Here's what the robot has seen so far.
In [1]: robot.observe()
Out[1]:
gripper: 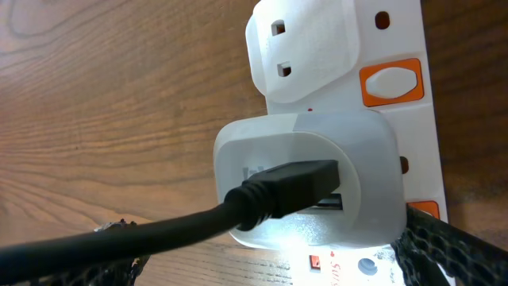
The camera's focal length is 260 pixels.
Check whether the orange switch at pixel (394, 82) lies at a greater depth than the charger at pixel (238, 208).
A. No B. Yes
B
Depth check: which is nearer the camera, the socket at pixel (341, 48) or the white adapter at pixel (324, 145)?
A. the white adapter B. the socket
A
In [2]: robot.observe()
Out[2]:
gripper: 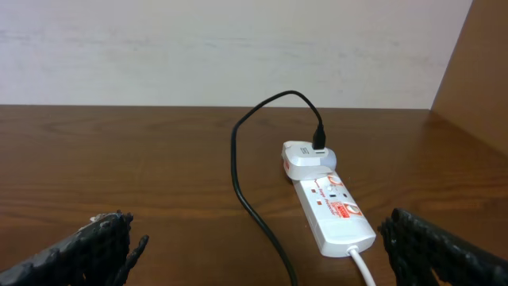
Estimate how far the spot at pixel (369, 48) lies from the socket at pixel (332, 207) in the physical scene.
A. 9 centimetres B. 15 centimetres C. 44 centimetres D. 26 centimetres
C
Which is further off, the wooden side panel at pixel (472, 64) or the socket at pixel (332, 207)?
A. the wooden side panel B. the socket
A
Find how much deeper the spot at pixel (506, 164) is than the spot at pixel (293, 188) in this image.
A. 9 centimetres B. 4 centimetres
A
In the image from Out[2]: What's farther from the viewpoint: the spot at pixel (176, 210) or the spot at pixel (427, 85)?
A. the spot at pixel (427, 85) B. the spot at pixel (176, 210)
A
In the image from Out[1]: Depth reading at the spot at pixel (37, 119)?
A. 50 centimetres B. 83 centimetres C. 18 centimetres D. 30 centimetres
D
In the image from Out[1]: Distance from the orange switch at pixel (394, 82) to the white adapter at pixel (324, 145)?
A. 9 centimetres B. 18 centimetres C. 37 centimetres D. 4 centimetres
D
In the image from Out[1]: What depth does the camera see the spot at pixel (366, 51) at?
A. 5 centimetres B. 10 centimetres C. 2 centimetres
B
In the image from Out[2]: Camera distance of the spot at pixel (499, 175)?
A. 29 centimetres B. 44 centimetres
B
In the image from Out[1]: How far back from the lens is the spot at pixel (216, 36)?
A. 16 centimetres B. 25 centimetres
A
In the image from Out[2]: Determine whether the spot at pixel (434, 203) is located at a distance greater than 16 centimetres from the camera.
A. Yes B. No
A
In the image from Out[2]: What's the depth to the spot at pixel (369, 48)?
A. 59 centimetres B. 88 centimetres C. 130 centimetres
A
